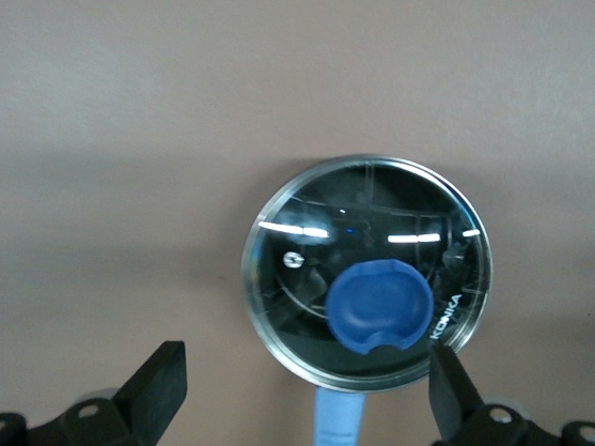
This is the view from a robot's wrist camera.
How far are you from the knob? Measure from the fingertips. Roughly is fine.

~0.09m

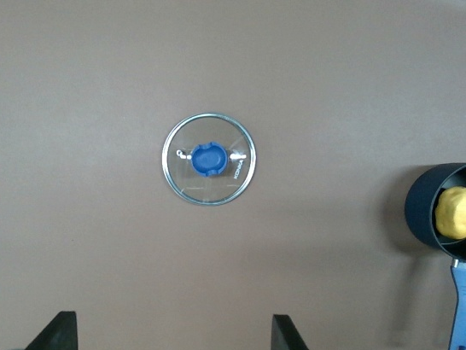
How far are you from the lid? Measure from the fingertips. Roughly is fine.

~0.43m

